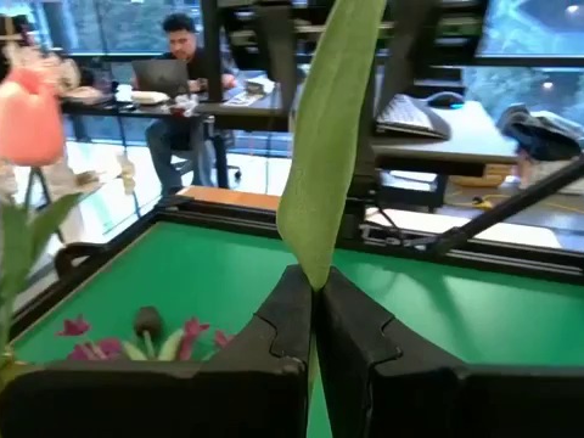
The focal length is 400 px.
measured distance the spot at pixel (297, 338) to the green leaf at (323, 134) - 5.0cm
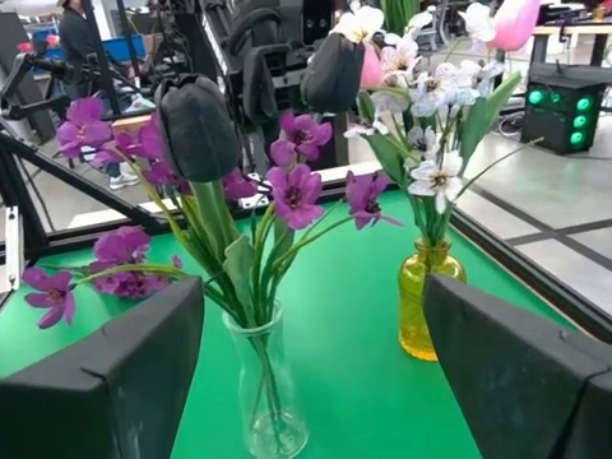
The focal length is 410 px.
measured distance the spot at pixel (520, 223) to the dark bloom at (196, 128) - 287.3cm
